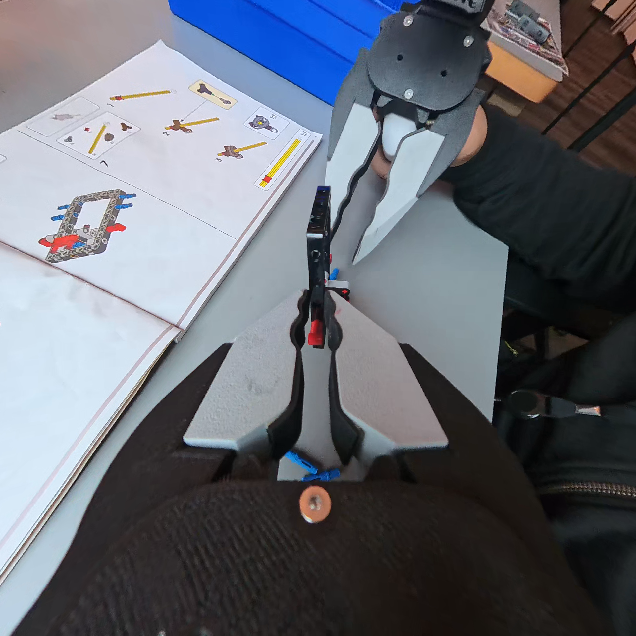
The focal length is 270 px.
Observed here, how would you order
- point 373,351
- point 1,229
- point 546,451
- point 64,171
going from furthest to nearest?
point 546,451, point 64,171, point 1,229, point 373,351

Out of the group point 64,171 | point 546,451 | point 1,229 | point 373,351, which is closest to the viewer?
point 373,351

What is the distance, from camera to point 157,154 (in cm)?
22.9

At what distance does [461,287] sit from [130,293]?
290mm

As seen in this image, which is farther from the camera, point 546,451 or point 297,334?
point 546,451

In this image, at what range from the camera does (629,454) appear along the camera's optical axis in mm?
194

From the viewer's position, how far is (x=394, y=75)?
0.579 ft

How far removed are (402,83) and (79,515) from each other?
31.2 centimetres

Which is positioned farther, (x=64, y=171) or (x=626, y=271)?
(x=626, y=271)

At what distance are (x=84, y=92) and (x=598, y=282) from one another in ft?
1.829

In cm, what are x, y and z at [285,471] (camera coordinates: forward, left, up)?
(16.6, 2.0, -9.6)

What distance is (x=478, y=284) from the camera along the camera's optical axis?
0.282 m

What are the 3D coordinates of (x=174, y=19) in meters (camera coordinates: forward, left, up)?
(0.320, 0.173, 0.359)

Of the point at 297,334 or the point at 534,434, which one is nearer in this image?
the point at 297,334

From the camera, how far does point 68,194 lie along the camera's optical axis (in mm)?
193

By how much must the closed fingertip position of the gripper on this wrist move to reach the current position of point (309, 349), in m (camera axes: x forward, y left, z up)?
(0.050, 0.006, -0.039)

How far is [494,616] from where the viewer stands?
38 millimetres

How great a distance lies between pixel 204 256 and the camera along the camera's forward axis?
0.668 ft

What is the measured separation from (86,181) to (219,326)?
0.151 metres

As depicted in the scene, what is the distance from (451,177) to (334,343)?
284 mm

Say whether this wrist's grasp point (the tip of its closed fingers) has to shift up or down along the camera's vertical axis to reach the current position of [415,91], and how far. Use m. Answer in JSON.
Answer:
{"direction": "up", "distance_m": 0.134}

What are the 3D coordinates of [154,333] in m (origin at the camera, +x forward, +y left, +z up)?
(0.166, 0.102, -0.010)

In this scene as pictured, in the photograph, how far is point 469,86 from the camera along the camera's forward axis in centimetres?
16.9

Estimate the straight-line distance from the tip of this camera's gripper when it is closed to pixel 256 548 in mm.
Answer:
121

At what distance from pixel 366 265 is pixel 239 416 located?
0.205 m

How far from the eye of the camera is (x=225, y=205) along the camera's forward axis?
22.8 centimetres

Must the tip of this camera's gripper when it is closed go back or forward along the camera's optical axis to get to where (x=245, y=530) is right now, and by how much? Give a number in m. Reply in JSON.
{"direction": "back", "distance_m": 0.106}
